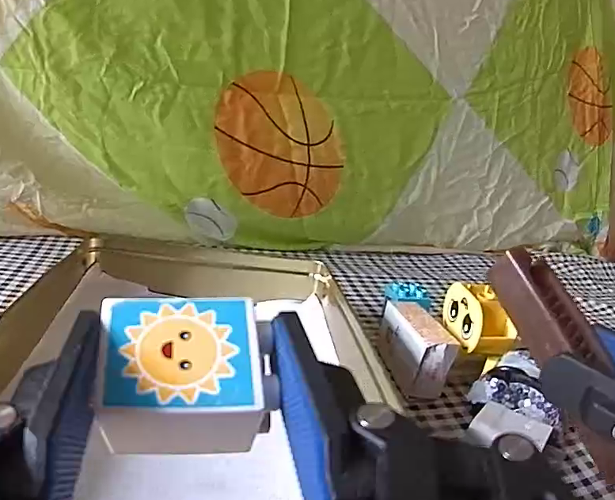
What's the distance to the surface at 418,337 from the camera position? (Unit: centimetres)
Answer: ~30.7 cm.
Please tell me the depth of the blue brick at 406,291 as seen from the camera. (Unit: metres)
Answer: ~0.389 m.
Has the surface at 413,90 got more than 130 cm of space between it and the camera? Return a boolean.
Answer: False
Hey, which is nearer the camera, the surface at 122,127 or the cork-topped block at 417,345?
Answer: The cork-topped block at 417,345.
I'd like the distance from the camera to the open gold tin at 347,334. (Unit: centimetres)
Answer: ~29.6 cm.
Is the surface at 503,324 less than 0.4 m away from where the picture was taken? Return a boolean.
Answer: True
